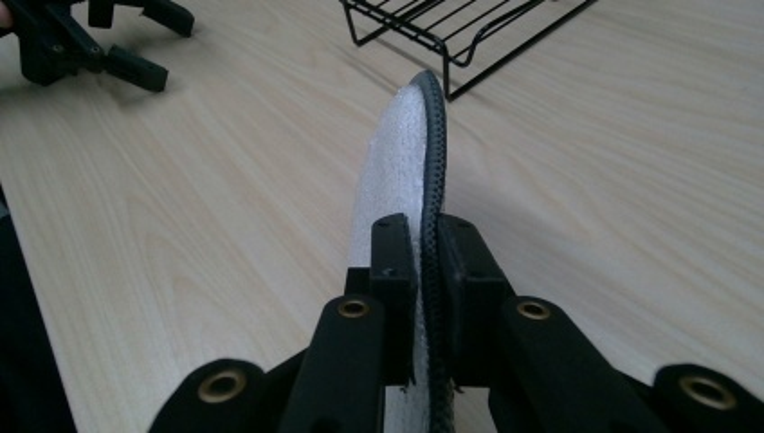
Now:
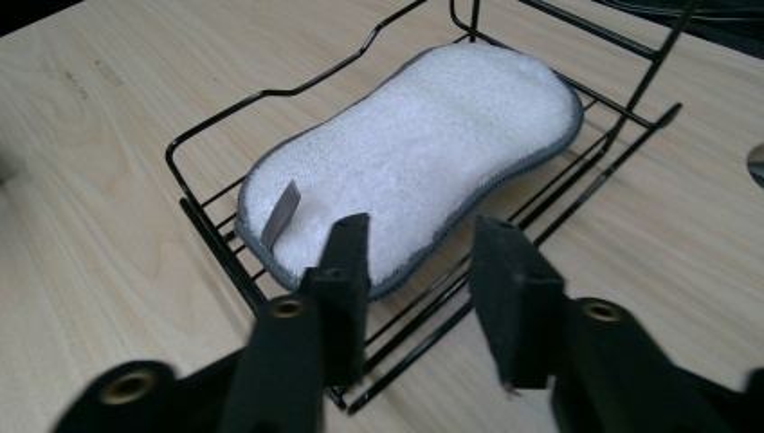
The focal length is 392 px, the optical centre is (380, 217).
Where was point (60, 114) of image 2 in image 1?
out of view
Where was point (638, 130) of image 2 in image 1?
out of view
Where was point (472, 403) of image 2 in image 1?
[535, 99]
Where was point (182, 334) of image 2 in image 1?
[339, 89]
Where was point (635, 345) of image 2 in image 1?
on the gripper
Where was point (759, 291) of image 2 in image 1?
[729, 36]
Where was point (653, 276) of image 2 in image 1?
[655, 37]
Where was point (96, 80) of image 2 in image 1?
out of view
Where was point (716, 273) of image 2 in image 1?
[700, 31]
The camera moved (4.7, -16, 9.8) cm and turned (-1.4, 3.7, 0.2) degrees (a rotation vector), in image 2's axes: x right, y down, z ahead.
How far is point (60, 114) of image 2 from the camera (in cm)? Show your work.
In image 1: out of view, so can't triangulate
Estimated depth ≈ 29.2 cm
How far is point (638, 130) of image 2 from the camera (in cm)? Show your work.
In image 1: out of view, so can't triangulate
Estimated depth ≈ 22.9 cm
